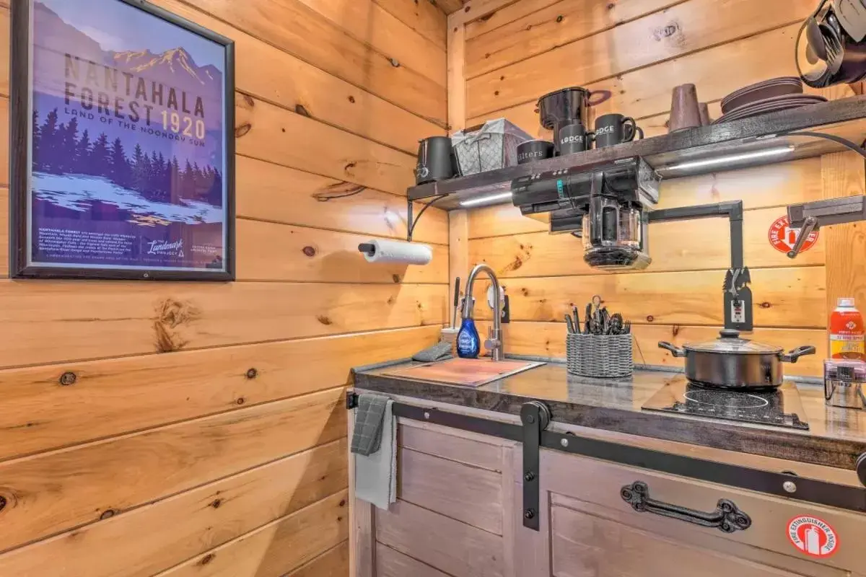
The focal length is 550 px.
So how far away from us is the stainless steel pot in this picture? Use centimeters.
115.4 centimetres

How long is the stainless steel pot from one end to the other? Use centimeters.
33.2 centimetres

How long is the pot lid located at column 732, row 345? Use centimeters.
21.3 centimetres

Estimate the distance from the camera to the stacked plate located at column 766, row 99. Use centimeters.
119.3 centimetres

